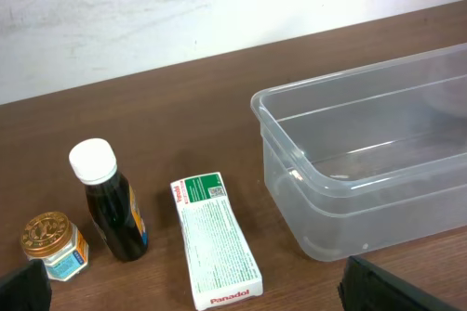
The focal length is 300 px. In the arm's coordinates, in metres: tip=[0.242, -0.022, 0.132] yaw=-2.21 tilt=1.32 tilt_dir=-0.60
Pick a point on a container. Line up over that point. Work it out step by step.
Container: at (380, 152)
Where the gripper would land: below the image
Offset right in the image ~ 0.184 m
Offset up in the image ~ 0.215 m
Image right, in the arm's axes = (cos(yaw), sin(yaw)) = (cos(-2.21), sin(-2.21)) = (-0.597, -0.803)
Image up, in the arm's axes = (-sin(yaw), cos(yaw)) = (0.803, -0.597)
Move = offset right * image right + offset up * image up = 0.184 * (-0.597, -0.803) + 0.215 * (0.803, -0.597) = (0.063, -0.276) m
New position = tip + move = (0.242, -0.022) + (0.063, -0.276) = (0.305, -0.298) m
Length of the move = sqrt(0.063**2 + (-0.276)**2) = 0.283 m
Lined up already (within 0.02 m)? 0.283 >= 0.02, so no
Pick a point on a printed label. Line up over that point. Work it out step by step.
Printed label: at (138, 219)
Where the gripper would land: below the image
Offset right in the image ~ -0.065 m
Offset up in the image ~ 0.115 m
Image right, in the arm's axes = (cos(yaw), sin(yaw)) = (cos(-2.21), sin(-2.21)) = (-0.597, -0.803)
Image up, in the arm's axes = (-sin(yaw), cos(yaw)) = (0.803, -0.597)
Move = offset right * image right + offset up * image up = -0.065 * (-0.597, -0.803) + 0.115 * (0.803, -0.597) = (0.131, -0.016) m
New position = tip + move = (0.242, -0.022) + (0.131, -0.016) = (0.373, -0.038) m
Length of the move = sqrt(0.131**2 + (-0.016)**2) = 0.132 m
Lined up already (within 0.02 m)? 0.132 >= 0.02, so no
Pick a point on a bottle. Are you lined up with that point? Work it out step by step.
Bottle: at (109, 190)
Where the gripper would land: below the image
Offset right in the image ~ -0.073 m
Offset up in the image ~ 0.107 m
Image right, in the arm's axes = (cos(yaw), sin(yaw)) = (cos(-2.21), sin(-2.21)) = (-0.597, -0.803)
Image up, in the arm's axes = (-sin(yaw), cos(yaw)) = (0.803, -0.597)
Move = offset right * image right + offset up * image up = -0.073 * (-0.597, -0.803) + 0.107 * (0.803, -0.597) = (0.130, -0.005) m
New position = tip + move = (0.242, -0.022) + (0.130, -0.005) = (0.372, -0.027) m
Length of the move = sqrt(0.130**2 + (-0.005)**2) = 0.130 m
Lined up (within 0.02 m)? 0.130 >= 0.02, so no
